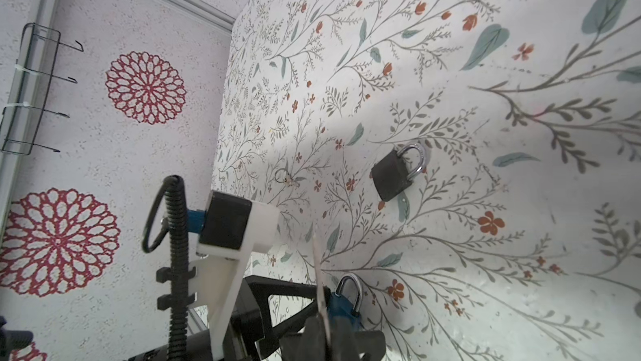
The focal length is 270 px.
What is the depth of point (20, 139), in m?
0.528
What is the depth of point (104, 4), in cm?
64.6
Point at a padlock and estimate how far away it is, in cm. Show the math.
Location: (393, 177)
Edge pixels: (387, 155), (411, 183)
Apparent size = sqrt((411 - 387)^2 + (183 - 155)^2) = 37 px
Real size ≈ 3.0 cm
Distance = focal length * real size / apparent size = 270 * 3.0 / 37 = 21.9 cm
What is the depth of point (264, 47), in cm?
53.8
